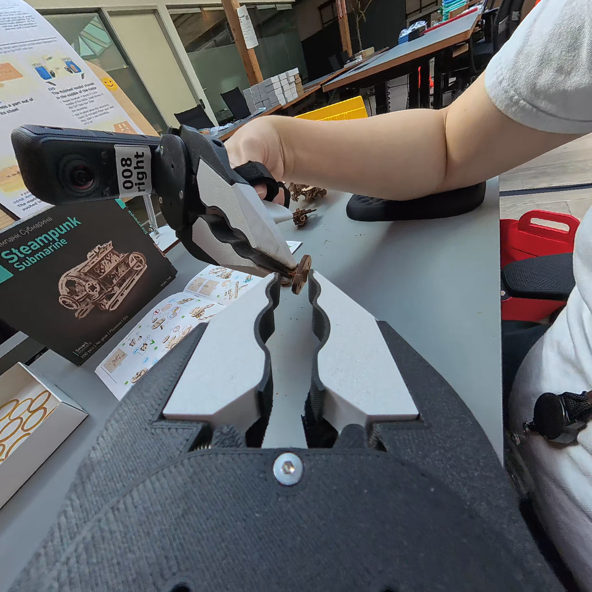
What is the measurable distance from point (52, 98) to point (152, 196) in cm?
453.1

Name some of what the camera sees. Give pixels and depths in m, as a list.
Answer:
- grey table (400, 288): 0.260 m
- poster (41, 73): 0.421 m
- open instruction booklet (179, 323): 0.319 m
- dark kit box (80, 275): 0.328 m

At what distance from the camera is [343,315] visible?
9.8cm

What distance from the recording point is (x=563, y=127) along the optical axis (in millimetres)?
214

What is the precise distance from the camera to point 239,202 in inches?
6.06

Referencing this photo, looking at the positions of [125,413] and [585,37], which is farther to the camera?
[585,37]

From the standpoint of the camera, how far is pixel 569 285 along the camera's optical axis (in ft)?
1.057

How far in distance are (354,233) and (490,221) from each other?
16.0 centimetres

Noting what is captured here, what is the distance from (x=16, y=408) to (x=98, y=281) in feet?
0.606

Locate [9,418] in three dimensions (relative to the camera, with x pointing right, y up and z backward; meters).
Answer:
(-0.355, -0.151, -0.307)

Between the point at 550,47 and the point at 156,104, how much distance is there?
5.480 m

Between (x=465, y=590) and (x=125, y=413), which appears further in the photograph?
(x=125, y=413)

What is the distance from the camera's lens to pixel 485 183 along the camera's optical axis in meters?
0.333

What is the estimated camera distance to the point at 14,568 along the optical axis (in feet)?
0.599

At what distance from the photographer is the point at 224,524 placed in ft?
0.142

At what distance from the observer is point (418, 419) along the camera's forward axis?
63 millimetres

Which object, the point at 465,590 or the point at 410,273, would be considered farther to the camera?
the point at 410,273

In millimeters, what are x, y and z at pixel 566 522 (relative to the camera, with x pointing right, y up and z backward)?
(176, -148, -162)
